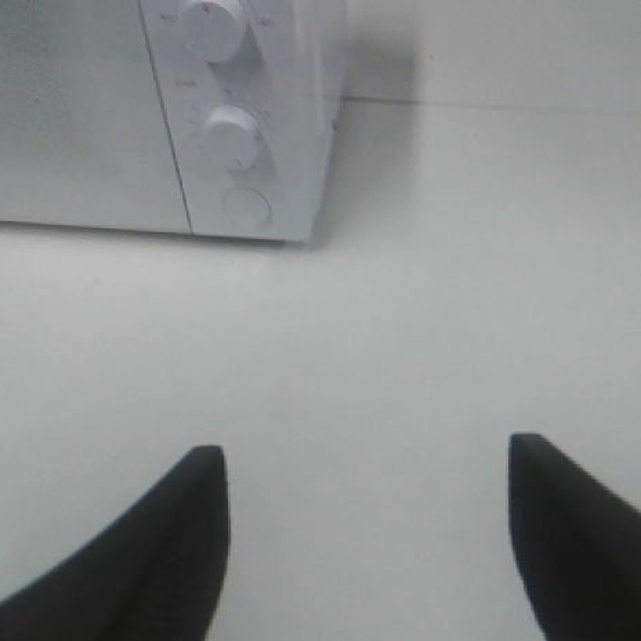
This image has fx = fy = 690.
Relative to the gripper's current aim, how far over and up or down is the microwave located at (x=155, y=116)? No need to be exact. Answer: 13 centimeters left, 3 centimeters up
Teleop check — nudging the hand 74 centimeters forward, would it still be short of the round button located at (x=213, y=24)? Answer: no
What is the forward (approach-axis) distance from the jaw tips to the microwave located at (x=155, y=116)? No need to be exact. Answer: ~37 centimeters
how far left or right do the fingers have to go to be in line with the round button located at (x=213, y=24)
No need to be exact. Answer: 8 centimeters left
